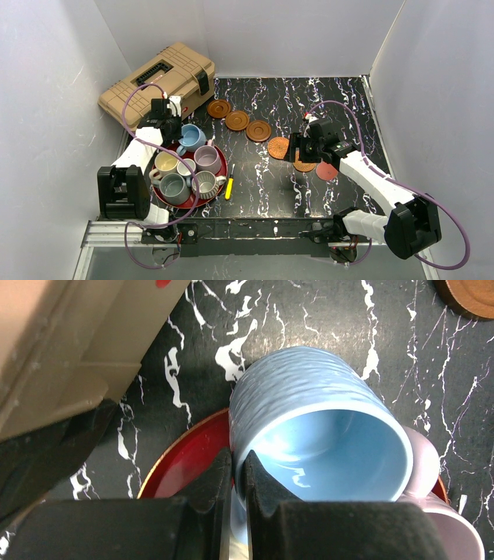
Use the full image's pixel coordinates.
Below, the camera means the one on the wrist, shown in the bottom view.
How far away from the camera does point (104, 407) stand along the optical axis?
0.117m

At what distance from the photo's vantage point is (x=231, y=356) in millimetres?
222

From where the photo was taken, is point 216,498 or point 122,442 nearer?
point 216,498

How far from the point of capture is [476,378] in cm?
22.9

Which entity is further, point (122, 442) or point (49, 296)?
point (122, 442)

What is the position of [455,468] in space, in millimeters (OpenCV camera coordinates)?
(213, 45, 248)

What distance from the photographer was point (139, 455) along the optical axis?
0.790 ft

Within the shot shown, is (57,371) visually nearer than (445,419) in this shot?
Yes

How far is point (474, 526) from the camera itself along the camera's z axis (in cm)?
26.3

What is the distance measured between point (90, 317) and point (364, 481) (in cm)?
16.0

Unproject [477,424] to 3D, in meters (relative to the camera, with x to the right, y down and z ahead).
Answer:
(0.225, 0.002, 0.239)

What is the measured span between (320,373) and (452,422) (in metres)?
0.196

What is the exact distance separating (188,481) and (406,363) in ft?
0.754

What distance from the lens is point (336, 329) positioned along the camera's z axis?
21.9 centimetres

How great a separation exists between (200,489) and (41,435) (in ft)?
0.175

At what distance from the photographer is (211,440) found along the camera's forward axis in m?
0.235

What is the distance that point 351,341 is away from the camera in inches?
8.70
